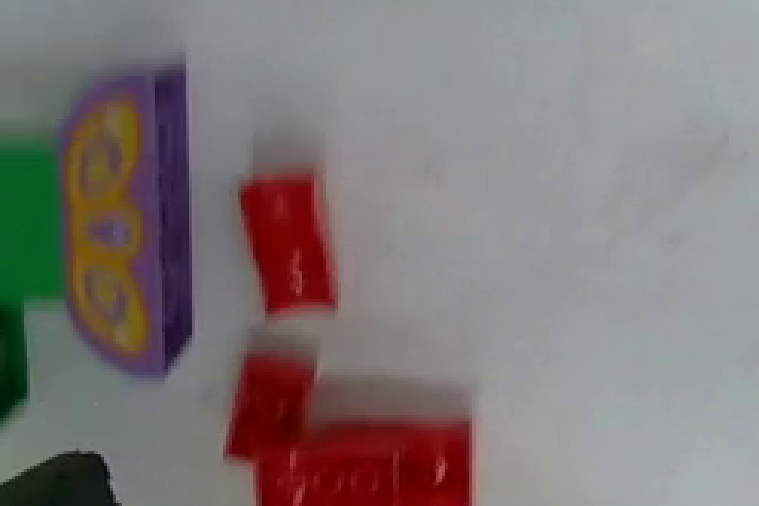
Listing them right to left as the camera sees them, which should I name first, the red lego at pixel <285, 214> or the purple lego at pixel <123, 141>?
The red lego.

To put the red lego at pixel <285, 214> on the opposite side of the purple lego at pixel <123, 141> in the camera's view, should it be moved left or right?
Left.

